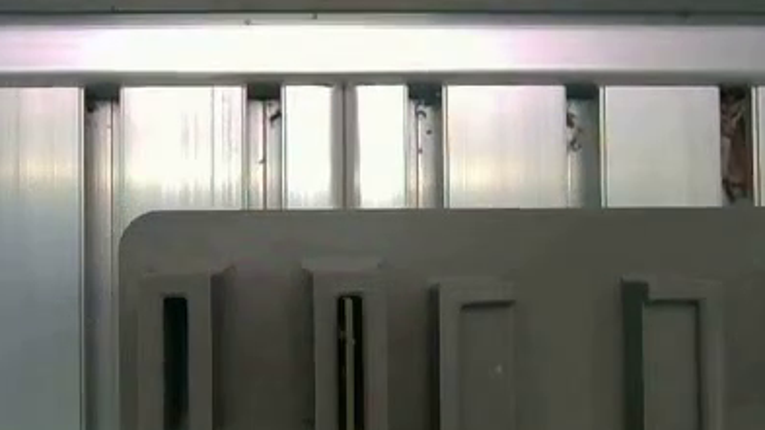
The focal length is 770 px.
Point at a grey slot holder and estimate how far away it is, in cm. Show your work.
Position in the image: (645, 294)
Edge pixels: (628, 408), (724, 407)
Size in pixels = √((724 − 628)² + (408 − 407)²) = 96 px
Real size ≈ 2.0 cm
Depth = focal length × real size / size in pixels = 770 × 2.0 / 96 = 16.0 cm
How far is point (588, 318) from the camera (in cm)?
18.2
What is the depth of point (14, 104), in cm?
18.9
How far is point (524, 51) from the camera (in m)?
0.193
